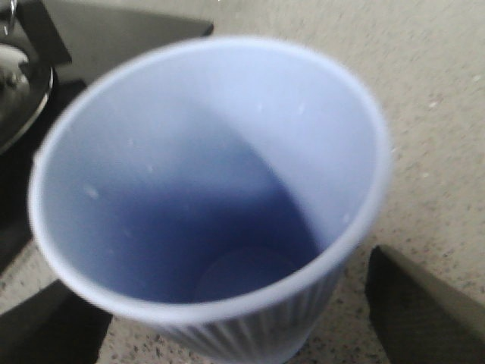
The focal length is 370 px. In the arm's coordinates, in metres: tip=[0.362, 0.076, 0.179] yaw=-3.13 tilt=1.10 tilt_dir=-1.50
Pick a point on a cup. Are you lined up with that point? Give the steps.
Cup: pixel (212, 174)
Going straight down, the gripper lands at: (264, 337)
Error right in the image ≈ -0.012 m
Error up in the image ≈ 0.038 m
Image right, in the arm's axes = (cos(yaw), sin(yaw)) = (cos(-3.13), sin(-3.13)) = (-1.000, -0.012)
Image up, in the arm's axes = (-sin(yaw), cos(yaw)) = (0.012, -1.000)
Move = error right · image right + error up · image up = -0.012 · (-1.000, -0.012) + 0.038 · (0.012, -1.000) = (0.012, -0.038) m
New position = tip + move = (0.362, 0.076) + (0.012, -0.038) = (0.374, 0.038) m
Length of the move = √(0.012² + (-0.038)²) = 0.040 m
Lined up (within 0.02 m)? 0.040 ≥ 0.02, so no
